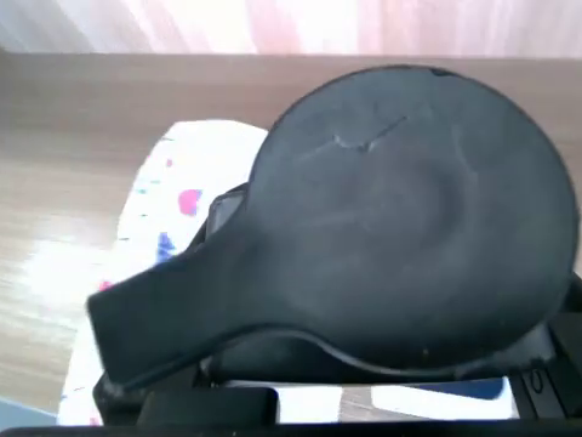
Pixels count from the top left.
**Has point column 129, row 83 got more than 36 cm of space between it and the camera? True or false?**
true

